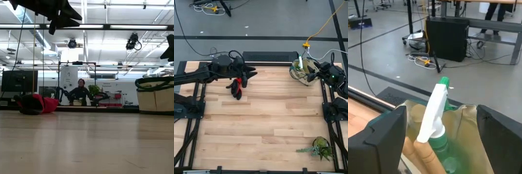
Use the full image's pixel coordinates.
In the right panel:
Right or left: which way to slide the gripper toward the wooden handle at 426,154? left
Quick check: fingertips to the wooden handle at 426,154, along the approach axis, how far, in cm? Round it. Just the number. 4
